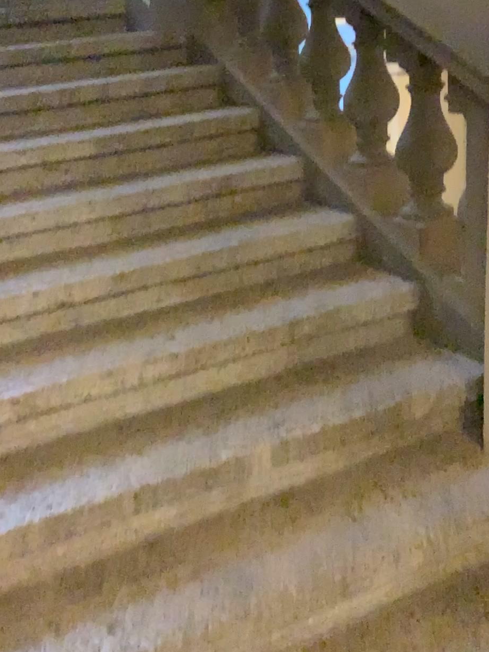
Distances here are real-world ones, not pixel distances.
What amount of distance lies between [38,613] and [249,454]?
598 millimetres

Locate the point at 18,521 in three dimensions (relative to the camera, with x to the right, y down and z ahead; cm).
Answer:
(-49, 43, 186)

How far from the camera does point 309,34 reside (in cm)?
289

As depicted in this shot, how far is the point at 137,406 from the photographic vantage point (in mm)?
2233

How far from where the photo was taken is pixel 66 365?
2234 millimetres

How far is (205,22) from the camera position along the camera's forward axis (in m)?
3.57

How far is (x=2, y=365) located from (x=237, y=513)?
0.76 meters

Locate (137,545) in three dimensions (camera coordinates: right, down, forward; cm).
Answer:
(-25, 51, 198)

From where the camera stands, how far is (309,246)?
2.74m

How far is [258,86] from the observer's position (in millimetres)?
3282

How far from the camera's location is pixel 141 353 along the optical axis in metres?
2.27

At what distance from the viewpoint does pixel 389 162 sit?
8.83ft

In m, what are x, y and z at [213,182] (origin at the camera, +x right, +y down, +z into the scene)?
(-0.11, -0.51, 3.02)

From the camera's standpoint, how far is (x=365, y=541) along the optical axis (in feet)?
6.33

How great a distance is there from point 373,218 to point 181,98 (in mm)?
1086

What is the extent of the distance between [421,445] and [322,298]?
1.77 feet

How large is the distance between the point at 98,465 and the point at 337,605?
0.66 metres
